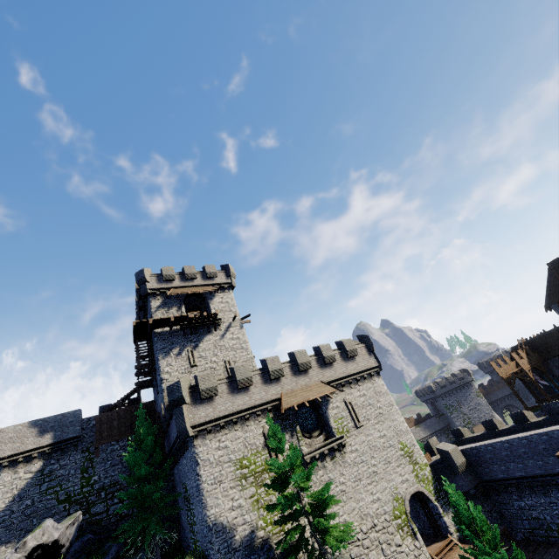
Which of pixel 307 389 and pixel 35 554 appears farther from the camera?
pixel 307 389

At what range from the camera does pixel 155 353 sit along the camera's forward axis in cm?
2812

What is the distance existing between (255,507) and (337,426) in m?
9.04

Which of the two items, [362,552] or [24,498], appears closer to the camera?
[362,552]

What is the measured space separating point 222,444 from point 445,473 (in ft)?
66.2

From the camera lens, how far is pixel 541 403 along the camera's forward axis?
3803 cm

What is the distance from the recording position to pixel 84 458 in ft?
88.8

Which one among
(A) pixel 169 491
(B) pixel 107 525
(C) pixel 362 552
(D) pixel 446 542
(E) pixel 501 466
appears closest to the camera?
(C) pixel 362 552

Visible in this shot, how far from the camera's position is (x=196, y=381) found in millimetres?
21875

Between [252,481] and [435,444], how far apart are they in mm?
22458

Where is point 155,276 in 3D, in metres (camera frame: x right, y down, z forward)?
(-14.47, -0.36, 32.50)

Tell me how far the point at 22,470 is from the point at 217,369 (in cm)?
1880

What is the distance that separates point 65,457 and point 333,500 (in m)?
25.9

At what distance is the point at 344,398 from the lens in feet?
86.0

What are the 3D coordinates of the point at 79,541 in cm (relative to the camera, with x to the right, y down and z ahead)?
(-1627, 2123, 2269)

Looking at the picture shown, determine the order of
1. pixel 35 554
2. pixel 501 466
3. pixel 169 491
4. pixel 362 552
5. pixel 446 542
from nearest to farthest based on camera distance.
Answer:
pixel 35 554, pixel 362 552, pixel 446 542, pixel 501 466, pixel 169 491

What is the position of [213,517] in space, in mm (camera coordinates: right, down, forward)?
(-4188, 15115, 17750)

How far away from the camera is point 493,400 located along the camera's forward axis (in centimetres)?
6869

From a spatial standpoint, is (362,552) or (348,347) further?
(348,347)

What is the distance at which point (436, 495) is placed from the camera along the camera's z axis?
23.8 m

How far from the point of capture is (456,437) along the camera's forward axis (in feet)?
101

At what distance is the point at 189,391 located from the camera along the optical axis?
69.8 feet

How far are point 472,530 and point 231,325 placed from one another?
25.3m
